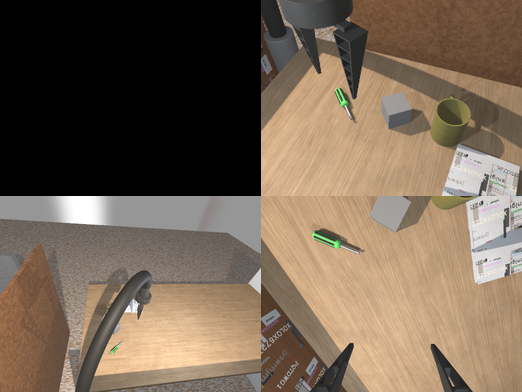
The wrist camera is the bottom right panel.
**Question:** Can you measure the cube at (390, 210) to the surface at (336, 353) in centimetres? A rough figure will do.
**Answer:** roughly 42cm

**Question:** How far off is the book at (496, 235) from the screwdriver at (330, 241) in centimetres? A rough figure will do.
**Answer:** roughly 37cm

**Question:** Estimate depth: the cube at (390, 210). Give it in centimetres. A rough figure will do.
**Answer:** roughly 26cm

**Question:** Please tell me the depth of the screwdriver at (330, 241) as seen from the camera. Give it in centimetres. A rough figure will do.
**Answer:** roughly 31cm

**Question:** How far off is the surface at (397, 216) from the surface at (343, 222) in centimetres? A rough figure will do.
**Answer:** roughly 13cm

